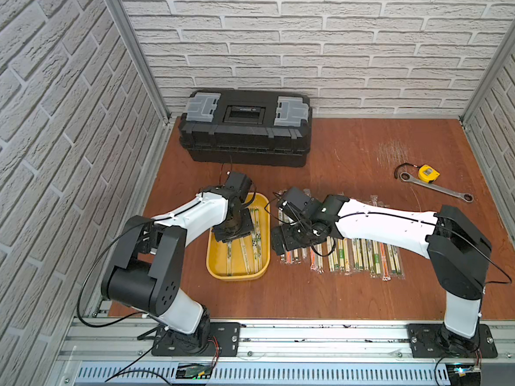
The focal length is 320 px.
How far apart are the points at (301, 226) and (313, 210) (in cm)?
6.6
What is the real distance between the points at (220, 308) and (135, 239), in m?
0.44
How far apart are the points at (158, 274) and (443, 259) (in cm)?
41.0
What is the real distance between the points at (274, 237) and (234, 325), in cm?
24.0
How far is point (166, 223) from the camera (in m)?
0.50
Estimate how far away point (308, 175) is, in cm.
106.7
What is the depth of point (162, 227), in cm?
49.7
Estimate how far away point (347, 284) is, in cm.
84.6
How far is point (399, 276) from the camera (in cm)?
85.3
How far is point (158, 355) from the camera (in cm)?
73.3
